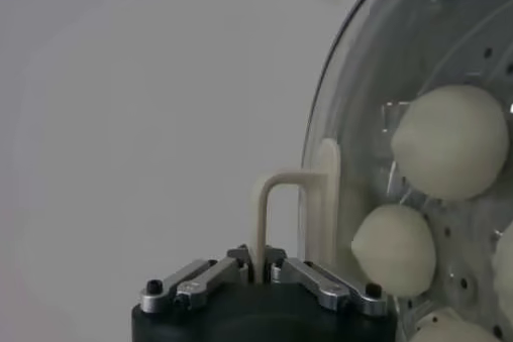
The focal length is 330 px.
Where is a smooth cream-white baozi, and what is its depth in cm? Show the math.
Pixel: (449, 143)
Edges: (427, 192), (479, 89)
Apparent size = sqrt((479 - 427)^2 + (192 - 89)^2) = 115 px
True size: about 7.4 cm
Distance from the camera = focal length * true size / apparent size = 330 * 7.4 / 115 = 21.2 cm
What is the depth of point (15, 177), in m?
0.505
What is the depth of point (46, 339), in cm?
50.2
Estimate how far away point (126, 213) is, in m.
0.514
